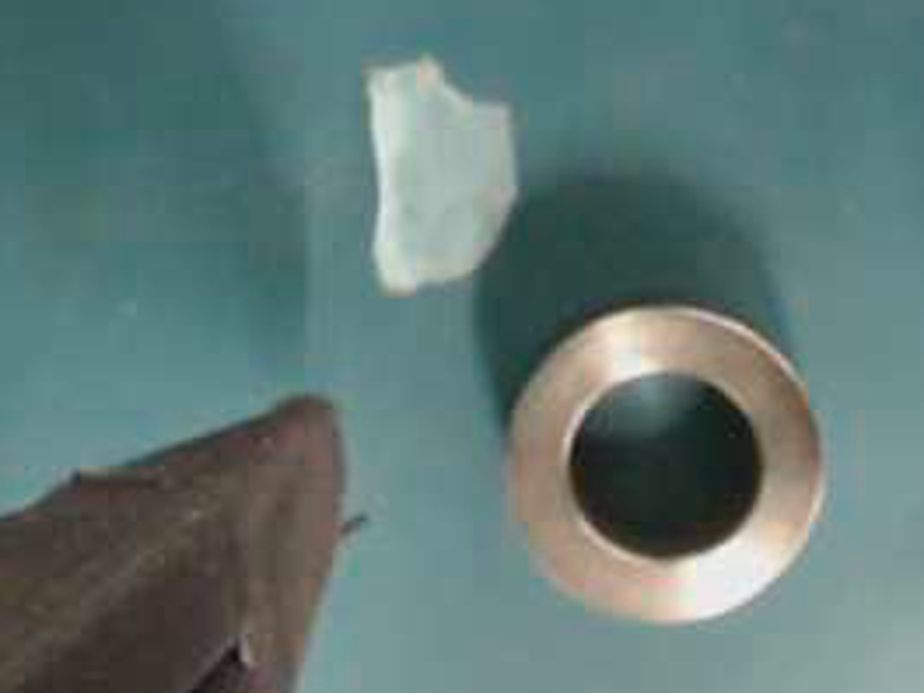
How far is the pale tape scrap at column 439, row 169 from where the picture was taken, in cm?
18.1 cm, roughly.
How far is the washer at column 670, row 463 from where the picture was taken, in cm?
18.5 cm, roughly.
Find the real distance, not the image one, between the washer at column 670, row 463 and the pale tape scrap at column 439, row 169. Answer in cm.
Just about 3.1 cm.
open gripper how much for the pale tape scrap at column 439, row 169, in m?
About 0.012 m.
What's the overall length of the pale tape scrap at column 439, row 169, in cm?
It's 1.8 cm long.
